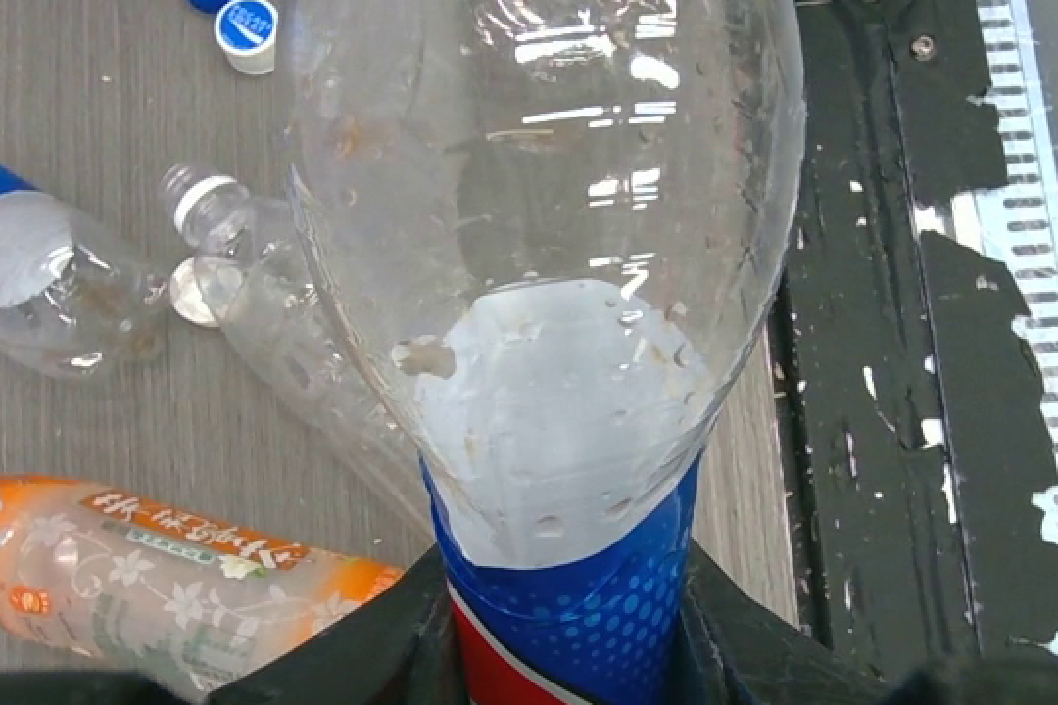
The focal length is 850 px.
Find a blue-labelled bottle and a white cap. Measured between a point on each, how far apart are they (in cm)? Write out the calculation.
Blue-labelled bottle: at (549, 110), depth: about 8.1 cm
White cap: at (243, 26), depth: about 37.4 cm
Offset across the image: about 21.1 cm
Depth offset = 37.4 - 8.1 = 29.3 cm
Distance = sqrt(offset across the image^2 + depth offset^2) = sqrt(21.1^2 + 29.3^2) = 36.1 cm
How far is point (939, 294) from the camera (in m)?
0.366
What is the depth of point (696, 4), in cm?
8.3
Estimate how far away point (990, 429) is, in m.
0.358
